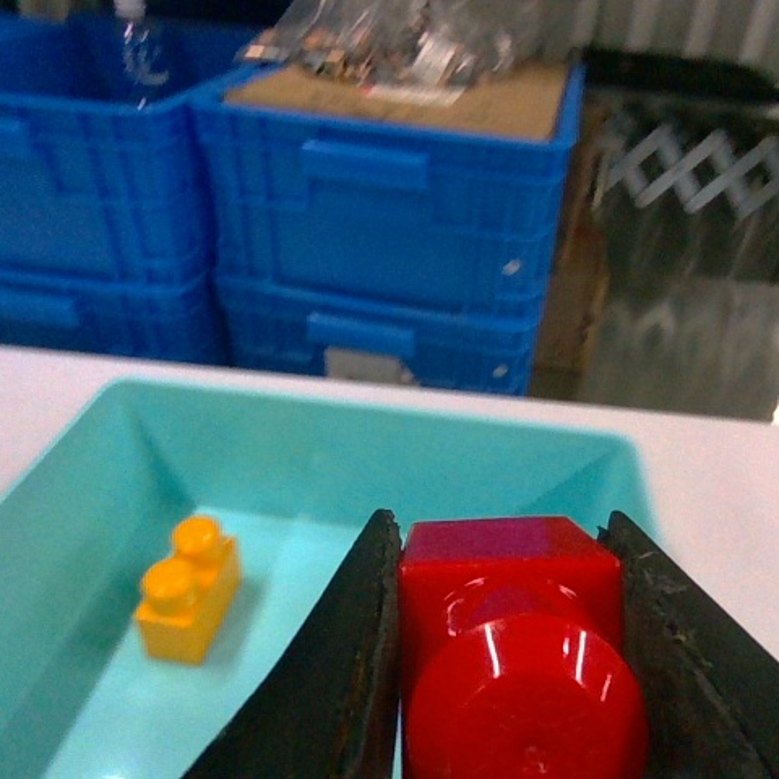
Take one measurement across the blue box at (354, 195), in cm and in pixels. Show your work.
Actual span ≈ 30.2 cm
Edge pixels: (214, 198), (560, 193)
Apparent span = √((560 - 214)² + (198 - 193)²) = 346 px
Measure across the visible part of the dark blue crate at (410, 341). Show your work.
Actual span ≈ 30.4 cm
Edge pixels: (228, 322), (533, 355)
Apparent span = √((533 - 228)² + (355 - 322)²) = 307 px
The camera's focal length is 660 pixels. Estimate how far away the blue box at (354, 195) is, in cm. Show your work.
Distance from the camera = focal length × actual span / apparent span = 660 × 30.2 / 346 = 57.6 cm
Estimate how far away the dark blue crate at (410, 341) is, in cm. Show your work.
Distance from the camera = focal length × actual span / apparent span = 660 × 30.4 / 307 = 65.4 cm
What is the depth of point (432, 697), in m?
0.070
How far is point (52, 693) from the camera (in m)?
0.330
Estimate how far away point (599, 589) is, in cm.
8.6
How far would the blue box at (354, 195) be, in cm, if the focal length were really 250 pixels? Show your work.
Distance from the camera = focal length × actual span / apparent span = 250 × 30.2 / 346 = 21.8 cm
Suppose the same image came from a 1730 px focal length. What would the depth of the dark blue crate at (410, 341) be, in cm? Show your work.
Distance from the camera = focal length × actual span / apparent span = 1730 × 30.4 / 307 = 171.3 cm
